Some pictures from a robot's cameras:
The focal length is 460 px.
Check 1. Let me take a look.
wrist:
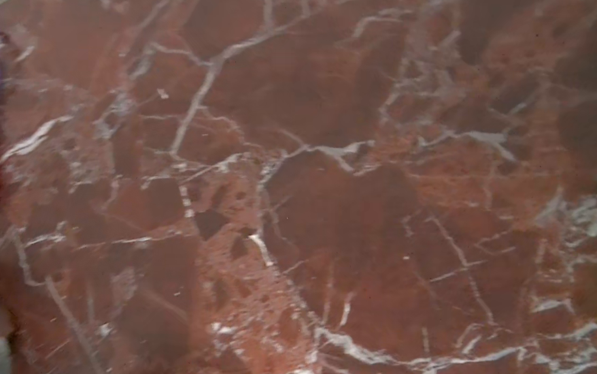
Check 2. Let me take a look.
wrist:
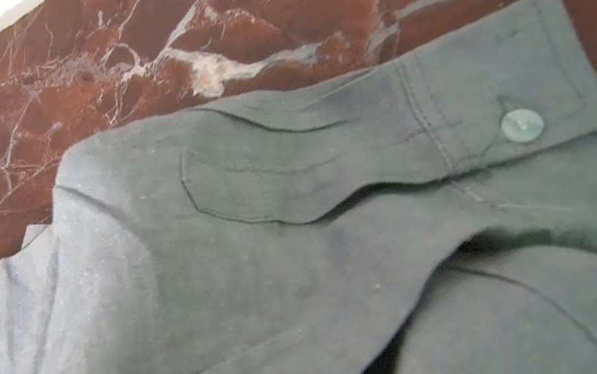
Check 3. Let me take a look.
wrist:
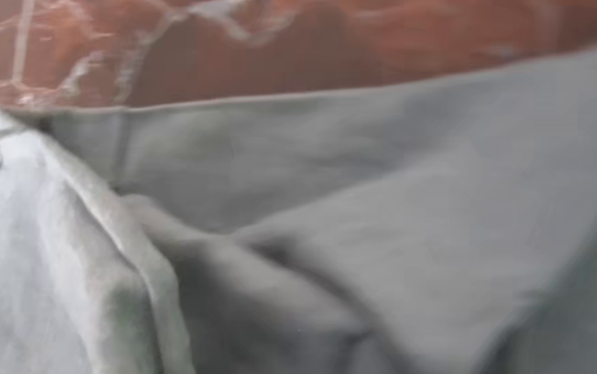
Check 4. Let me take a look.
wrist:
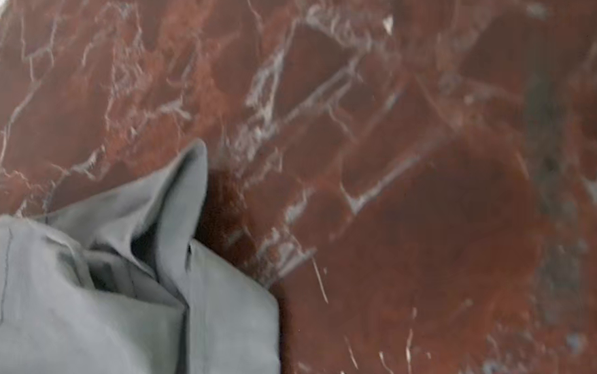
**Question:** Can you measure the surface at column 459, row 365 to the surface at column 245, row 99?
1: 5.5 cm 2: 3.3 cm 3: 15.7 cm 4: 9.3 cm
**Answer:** 3: 15.7 cm

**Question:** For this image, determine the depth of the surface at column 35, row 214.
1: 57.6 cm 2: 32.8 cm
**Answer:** 2: 32.8 cm

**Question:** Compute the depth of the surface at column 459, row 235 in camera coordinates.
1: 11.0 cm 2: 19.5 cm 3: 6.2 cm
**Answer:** 2: 19.5 cm

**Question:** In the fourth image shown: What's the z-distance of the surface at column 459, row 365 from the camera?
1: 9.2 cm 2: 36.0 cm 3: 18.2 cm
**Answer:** 3: 18.2 cm

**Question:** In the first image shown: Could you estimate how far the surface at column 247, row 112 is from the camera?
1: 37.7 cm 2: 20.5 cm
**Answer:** 1: 37.7 cm

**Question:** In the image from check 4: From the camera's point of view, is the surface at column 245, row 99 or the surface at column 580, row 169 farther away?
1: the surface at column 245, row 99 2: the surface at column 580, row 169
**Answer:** 1: the surface at column 245, row 99

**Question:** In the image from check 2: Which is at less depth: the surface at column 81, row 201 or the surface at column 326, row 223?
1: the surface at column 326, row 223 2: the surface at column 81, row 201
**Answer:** 2: the surface at column 81, row 201

